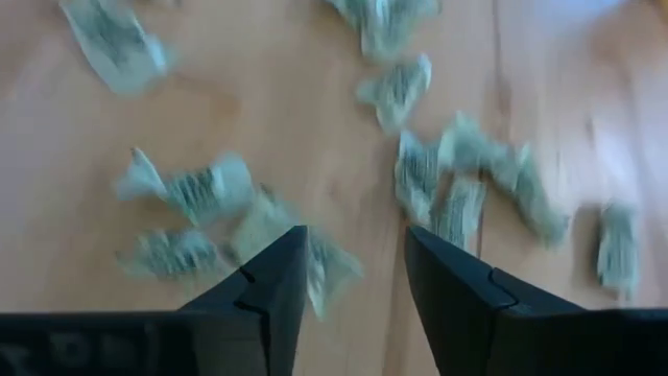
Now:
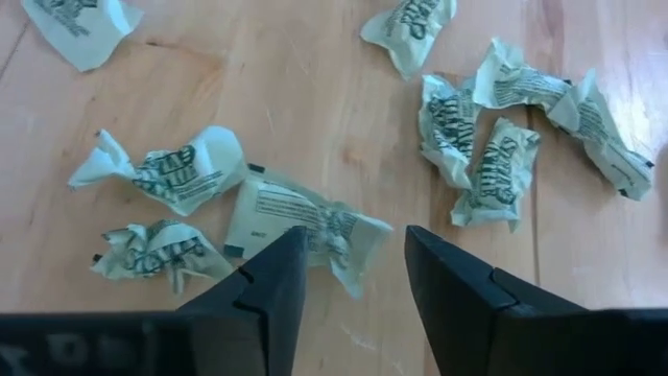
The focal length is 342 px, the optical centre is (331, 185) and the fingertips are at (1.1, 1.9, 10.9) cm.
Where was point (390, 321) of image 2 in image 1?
[357, 335]
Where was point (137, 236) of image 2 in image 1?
[163, 243]
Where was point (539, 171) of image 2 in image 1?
[484, 220]
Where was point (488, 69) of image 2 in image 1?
[452, 135]
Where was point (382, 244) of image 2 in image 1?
[350, 278]
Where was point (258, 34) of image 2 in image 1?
[272, 81]
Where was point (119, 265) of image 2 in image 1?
[145, 267]
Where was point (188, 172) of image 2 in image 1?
[204, 191]
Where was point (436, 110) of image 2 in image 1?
[409, 160]
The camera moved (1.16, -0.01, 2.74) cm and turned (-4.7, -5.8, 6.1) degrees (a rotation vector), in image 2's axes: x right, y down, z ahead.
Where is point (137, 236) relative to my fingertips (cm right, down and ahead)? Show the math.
Same point in image 1: (163, 243)
Lens distortion: small
Without the rotation = (163, 243) rotated by (4.7, 5.8, -6.1) degrees = (211, 227)
Shift in x = 211 − 137 = 74 px
Pixels from centre = 211 − 331 = -120 px
Depth = (focal length × move right − pixels from centre × move ahead) ÷ shift = (342 × 1.16 − (-120) × 2.74) ÷ 74 = (396.72 − (-328.8)) ÷ 74 = 725.52 ÷ 74 = 9.8 cm
Right of the camera = (x − centre x) × depth ÷ focal length = (137 − 331) × 9.8 ÷ 342 = -5.6 cm
Down from the camera = (y − centre y) × depth ÷ focal length = (236 − 185) × 9.8 ÷ 342 = 1.5 cm
From the fingertips = (right, down, depth) − fingertips = (-5.6, 1.5, 9.8) − (1.1, 1.9, 10.9) = (-6.7, -0.4, -1.1) cm
Would the fingertips close on that exact spot? no
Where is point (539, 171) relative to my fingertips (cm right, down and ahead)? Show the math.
Same point in image 1: (484, 220)
Lens distortion: small
Without the rotation = (484, 220) rotated by (4.7, 5.8, -6.1) degrees = (529, 174)
Shift in x = 529 − 539 = -10 px
Pixels from centre = 529 − 331 = 198 px
Depth = (focal length × move right − pixels from centre × move ahead) ÷ shift = (342 × 1.16 − 198 × 2.74) ÷ (-10) = (396.72 − 542.52) ÷ (-10) = -145.8 ÷ (-10) = 14.6 cm
Right of the camera = (x − centre x) × depth ÷ focal length = (539 − 331) × 14.6 ÷ 342 = 8.9 cm
Down from the camera = (y − centre y) × depth ÷ focal length = (171 − 185) × 14.6 ÷ 342 = -0.6 cm
From the fingertips = (right, down, depth) − fingertips = (8.9, -0.6, 14.6) − (1.1, 1.9, 10.9) = (7.8, -2.5, 3.7) cm
Would the fingertips close on that exact spot? no
